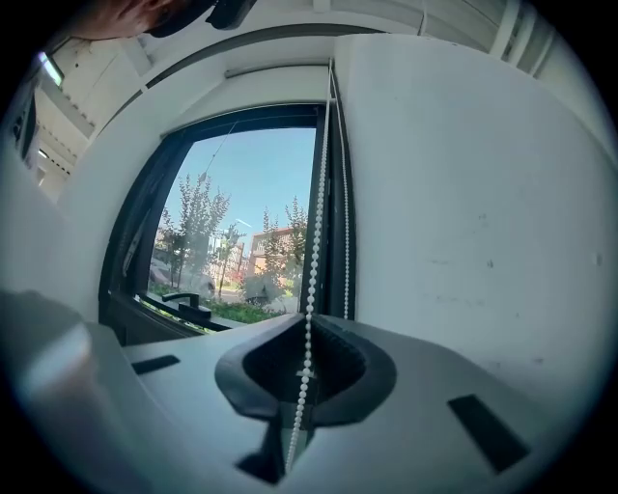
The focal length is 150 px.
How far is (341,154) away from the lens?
0.28 meters

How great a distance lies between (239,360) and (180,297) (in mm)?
389

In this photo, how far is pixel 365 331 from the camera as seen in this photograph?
0.07 meters

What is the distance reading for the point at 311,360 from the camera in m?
0.09

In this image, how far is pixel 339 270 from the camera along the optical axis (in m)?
0.21

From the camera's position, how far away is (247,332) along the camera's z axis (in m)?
0.07

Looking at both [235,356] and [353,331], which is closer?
[235,356]

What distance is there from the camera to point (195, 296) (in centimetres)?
33.5

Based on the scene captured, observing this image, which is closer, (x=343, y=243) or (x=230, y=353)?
(x=230, y=353)

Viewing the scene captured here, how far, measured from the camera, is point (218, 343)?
0.05m

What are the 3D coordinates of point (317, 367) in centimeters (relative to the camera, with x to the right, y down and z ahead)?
(0.5, 8.9, 8.8)

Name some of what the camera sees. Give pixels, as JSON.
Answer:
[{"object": "white wall", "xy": [464, 192]}]

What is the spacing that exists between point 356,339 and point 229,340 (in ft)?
0.21

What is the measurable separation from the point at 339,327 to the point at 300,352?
0.123ft

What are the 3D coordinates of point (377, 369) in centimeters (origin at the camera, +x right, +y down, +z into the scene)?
(2.5, 4.7, 4.2)

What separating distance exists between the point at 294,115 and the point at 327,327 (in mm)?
619

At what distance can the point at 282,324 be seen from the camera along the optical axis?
8.2 cm

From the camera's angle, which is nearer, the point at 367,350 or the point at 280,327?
the point at 367,350
